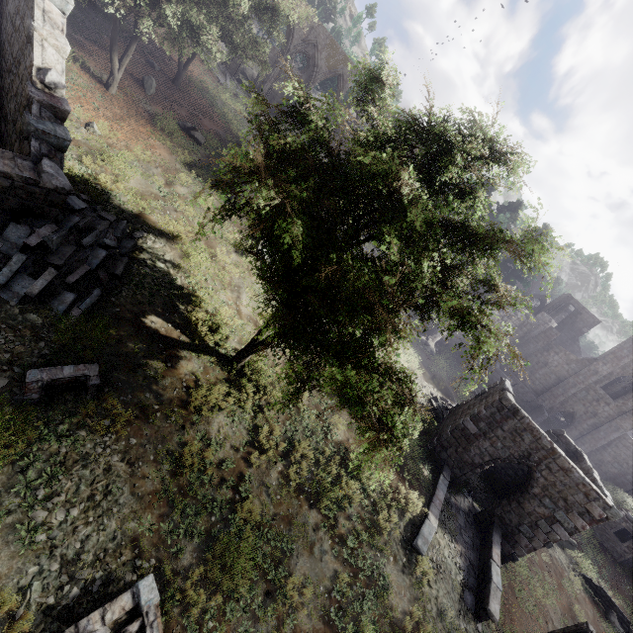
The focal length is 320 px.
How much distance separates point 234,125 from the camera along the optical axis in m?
25.2

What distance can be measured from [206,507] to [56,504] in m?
3.05

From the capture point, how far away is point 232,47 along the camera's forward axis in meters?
20.5

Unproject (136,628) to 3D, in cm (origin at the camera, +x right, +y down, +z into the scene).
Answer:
(-311, 541, 549)

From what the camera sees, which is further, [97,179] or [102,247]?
[97,179]

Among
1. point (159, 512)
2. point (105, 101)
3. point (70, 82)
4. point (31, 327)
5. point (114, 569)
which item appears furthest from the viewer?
point (105, 101)

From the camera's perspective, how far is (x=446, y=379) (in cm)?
2634

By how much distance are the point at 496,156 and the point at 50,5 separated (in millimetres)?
12523

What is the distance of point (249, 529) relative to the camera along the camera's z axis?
27.0 feet

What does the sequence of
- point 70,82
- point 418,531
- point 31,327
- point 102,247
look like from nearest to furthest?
point 31,327 < point 102,247 < point 418,531 < point 70,82

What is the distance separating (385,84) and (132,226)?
9.81m

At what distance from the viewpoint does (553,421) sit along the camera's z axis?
3469 cm

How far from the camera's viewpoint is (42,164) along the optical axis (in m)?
7.91

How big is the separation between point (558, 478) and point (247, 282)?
16.4m

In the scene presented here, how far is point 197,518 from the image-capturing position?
297 inches

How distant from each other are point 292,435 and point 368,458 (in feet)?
21.3

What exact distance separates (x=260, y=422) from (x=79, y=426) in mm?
5122

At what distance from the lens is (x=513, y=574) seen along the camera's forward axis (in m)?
15.4

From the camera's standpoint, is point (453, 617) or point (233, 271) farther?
point (233, 271)

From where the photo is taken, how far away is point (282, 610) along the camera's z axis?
25.2 feet

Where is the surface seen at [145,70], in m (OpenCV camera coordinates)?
(-10.64, -15.32, 19.73)

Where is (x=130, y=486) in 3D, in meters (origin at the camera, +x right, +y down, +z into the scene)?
(-4.13, 3.76, 7.02)

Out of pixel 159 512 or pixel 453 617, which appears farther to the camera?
pixel 453 617
